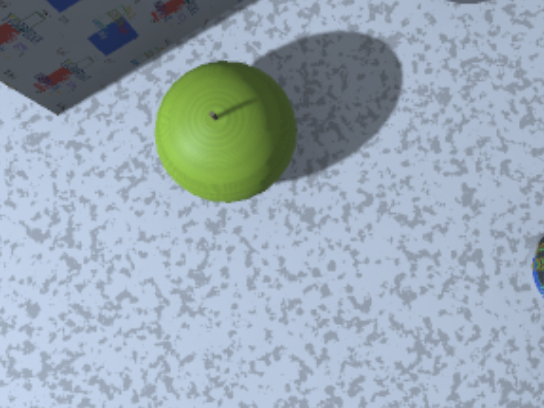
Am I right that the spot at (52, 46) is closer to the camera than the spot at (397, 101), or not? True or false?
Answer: True
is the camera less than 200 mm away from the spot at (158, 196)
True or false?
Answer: False
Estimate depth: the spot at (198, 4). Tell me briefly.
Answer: The spot at (198, 4) is at a depth of 431 mm.
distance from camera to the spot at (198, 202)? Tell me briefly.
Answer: The camera sees the spot at (198, 202) at a depth of 451 mm.
